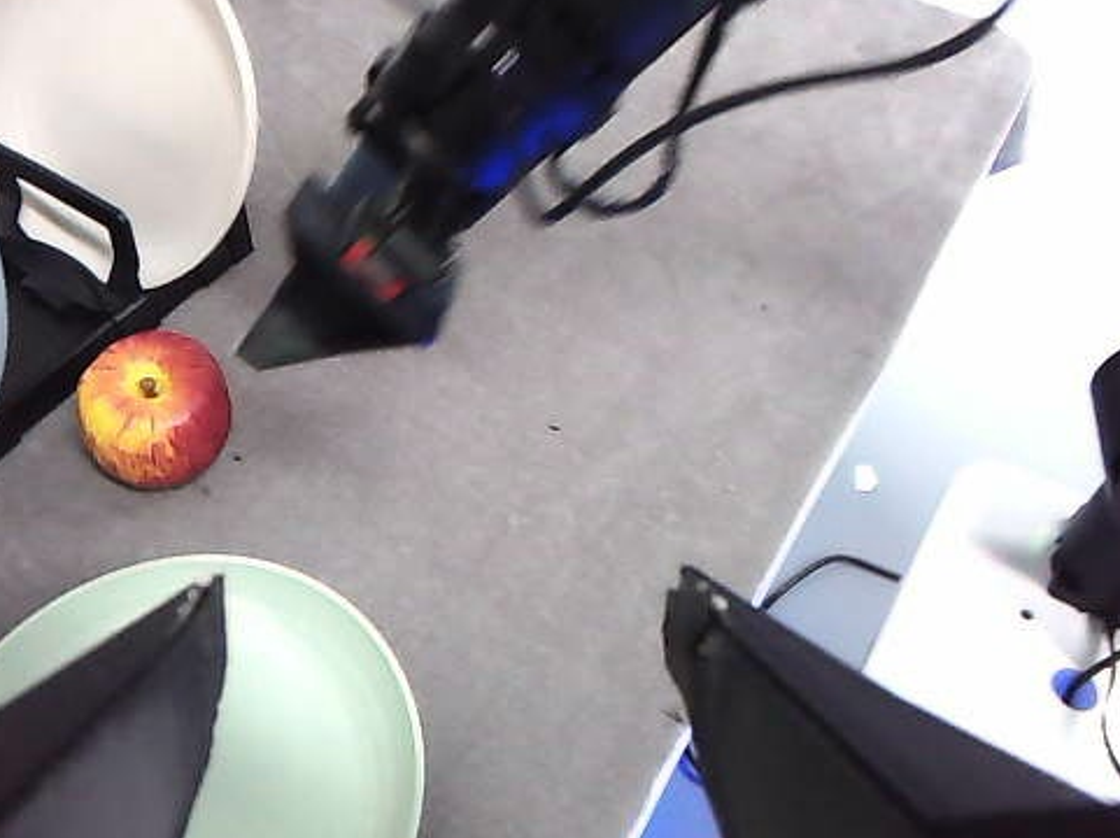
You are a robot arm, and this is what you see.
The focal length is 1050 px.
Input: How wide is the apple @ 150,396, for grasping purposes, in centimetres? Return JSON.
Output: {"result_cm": 6.8}
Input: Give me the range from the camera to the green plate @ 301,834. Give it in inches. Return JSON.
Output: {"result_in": 16.9}
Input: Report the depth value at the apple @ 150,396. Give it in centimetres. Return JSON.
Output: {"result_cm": 49.7}
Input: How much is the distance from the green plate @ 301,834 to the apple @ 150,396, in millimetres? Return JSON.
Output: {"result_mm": 206}
